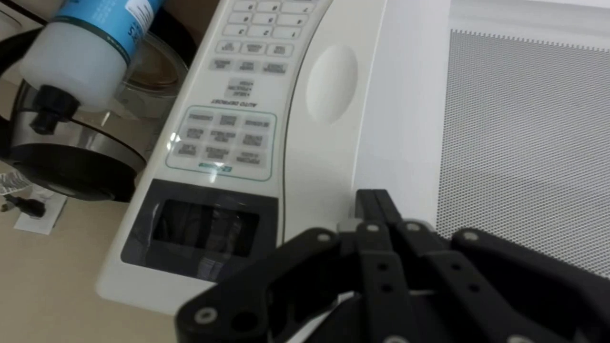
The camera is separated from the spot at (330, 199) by 183 millimeters.
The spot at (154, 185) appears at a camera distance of 213 millimeters.
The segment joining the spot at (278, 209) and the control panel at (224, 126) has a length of 67 millimeters.
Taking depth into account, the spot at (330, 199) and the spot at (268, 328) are 101 millimeters apart.
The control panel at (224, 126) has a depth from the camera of 222 millimeters.
